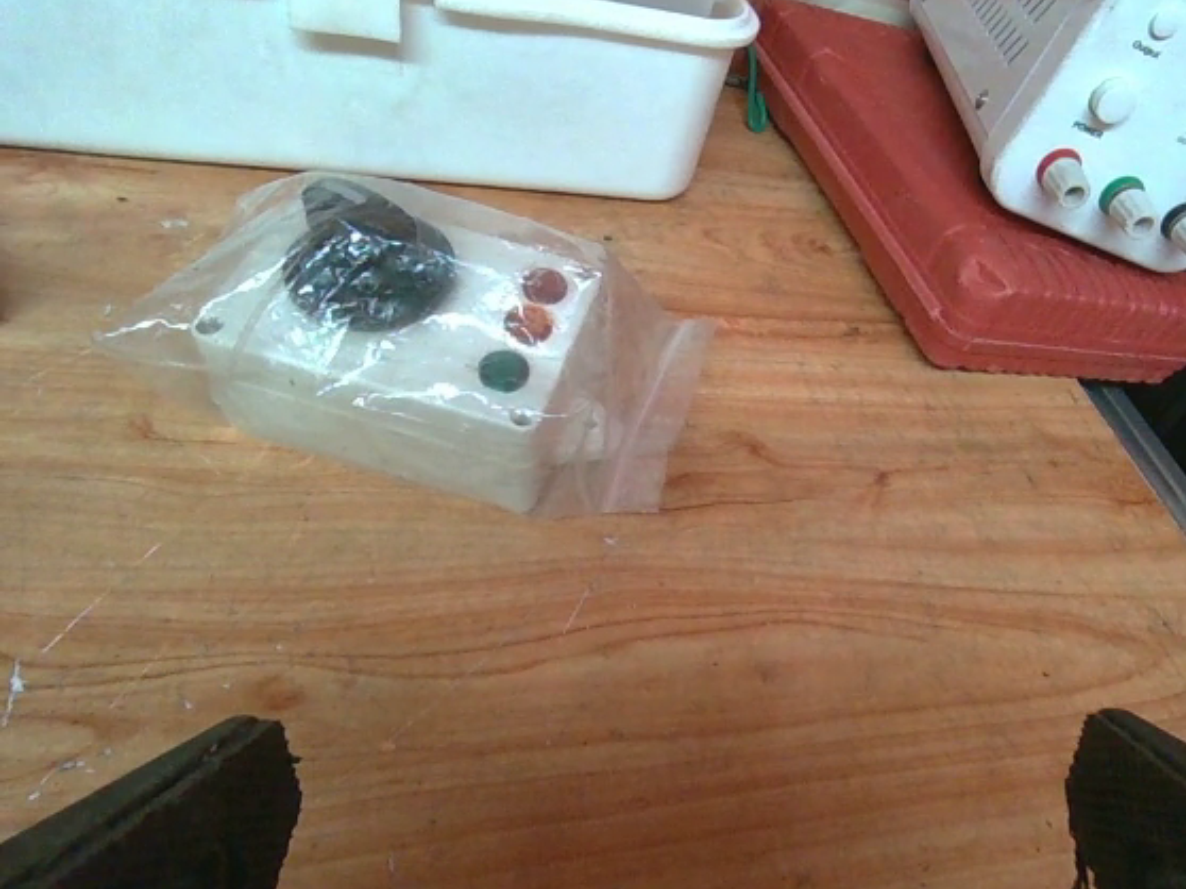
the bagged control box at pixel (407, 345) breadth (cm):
6.9
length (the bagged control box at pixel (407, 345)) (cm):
12.3
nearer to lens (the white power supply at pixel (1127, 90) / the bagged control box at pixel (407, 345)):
bagged control box
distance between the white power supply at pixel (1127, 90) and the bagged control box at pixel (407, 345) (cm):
22.6
